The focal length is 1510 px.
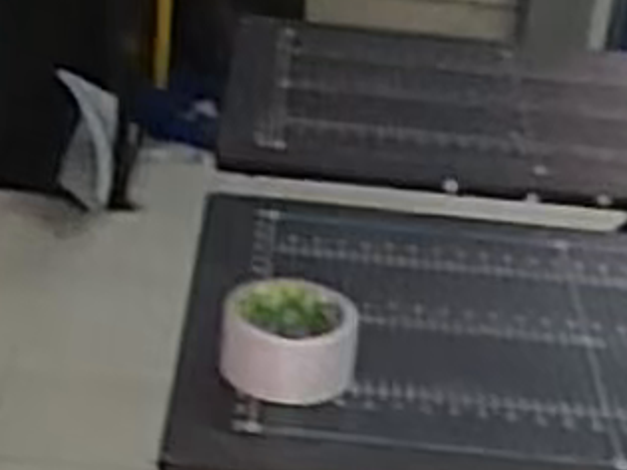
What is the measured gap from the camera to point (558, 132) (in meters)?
1.472

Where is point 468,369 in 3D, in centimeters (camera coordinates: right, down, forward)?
(11.5, 10.0, 112.5)

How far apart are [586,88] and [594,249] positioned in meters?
0.347

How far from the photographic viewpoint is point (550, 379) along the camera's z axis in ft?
3.665

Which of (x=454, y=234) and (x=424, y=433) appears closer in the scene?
(x=424, y=433)

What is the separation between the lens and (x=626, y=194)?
4.536 feet

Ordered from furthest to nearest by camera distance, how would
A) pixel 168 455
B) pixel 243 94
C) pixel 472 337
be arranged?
pixel 243 94
pixel 472 337
pixel 168 455

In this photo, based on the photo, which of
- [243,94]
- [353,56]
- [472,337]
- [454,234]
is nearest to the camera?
[472,337]

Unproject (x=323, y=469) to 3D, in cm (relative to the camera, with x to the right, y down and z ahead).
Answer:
(0.6, 14.8, 96.1)

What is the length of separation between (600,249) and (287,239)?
26.3 centimetres

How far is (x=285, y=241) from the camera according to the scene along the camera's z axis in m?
1.210

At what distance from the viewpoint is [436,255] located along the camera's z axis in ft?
3.989

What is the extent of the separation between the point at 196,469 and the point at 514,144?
547 millimetres

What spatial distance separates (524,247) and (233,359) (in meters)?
0.315

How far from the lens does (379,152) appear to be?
138.0 centimetres

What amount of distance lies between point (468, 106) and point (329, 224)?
350 millimetres

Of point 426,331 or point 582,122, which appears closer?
point 426,331

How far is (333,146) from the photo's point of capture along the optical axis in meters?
1.420

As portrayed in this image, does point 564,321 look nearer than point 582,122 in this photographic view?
Yes

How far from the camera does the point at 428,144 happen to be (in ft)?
4.529

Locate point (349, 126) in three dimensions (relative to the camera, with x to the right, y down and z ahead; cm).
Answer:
(3.4, -10.3, 142.6)

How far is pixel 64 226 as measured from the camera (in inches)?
104.41
